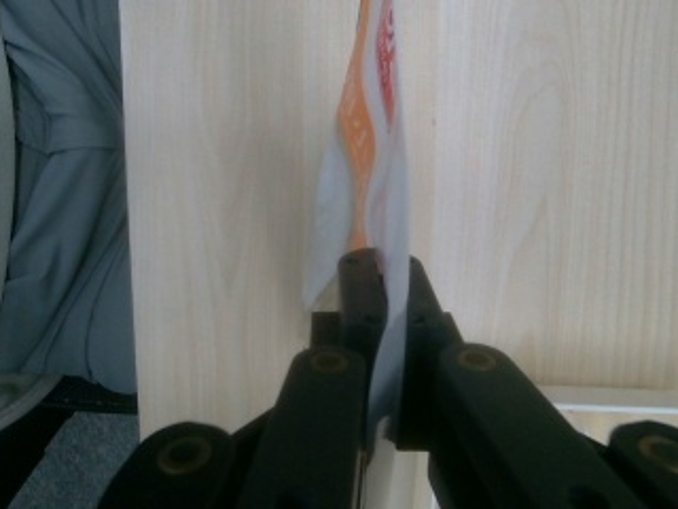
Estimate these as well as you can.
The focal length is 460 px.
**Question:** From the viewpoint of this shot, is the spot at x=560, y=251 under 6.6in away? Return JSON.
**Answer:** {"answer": false}

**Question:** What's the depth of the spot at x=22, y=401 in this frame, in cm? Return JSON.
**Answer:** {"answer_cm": 42.5}

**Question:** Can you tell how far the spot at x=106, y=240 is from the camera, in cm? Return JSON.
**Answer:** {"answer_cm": 35.7}

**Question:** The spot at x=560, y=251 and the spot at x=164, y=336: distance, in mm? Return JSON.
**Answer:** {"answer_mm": 260}

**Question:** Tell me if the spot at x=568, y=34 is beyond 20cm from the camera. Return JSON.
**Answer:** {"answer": true}

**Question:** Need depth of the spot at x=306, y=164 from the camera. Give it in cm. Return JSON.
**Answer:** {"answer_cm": 28.4}

